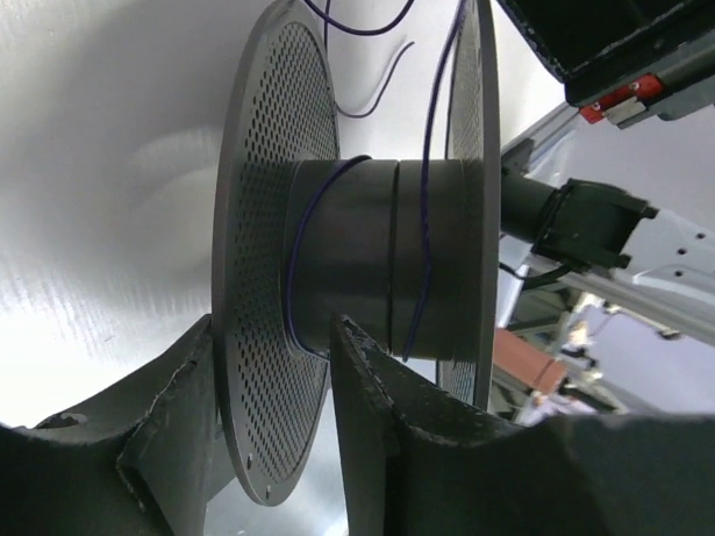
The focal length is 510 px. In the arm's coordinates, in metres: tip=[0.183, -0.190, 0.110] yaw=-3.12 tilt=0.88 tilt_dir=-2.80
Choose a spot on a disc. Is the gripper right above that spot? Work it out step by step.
Disc: pixel (280, 128)
Spot straight below the gripper: (260, 312)
Offset right in the picture ≈ 0.035 m
Offset up in the picture ≈ 0.042 m
Picture right, in the arm's axes = (cos(yaw), sin(yaw)) = (cos(-3.12), sin(-3.12)) = (-1.000, -0.022)
Picture up, in the arm's axes = (-sin(yaw), cos(yaw)) = (0.022, -1.000)
Move = offset right × picture right + offset up × picture up = 0.035 × (-1.000, -0.022) + 0.042 × (0.022, -1.000) = (-0.034, -0.043) m
New position = tip + move = (0.183, -0.190) + (-0.034, -0.043) = (0.149, -0.233) m
Length of the move = √((-0.034)² + (-0.043)²) = 0.055 m
Lined up (within 0.02 m)? 0.055 ≥ 0.02, so no
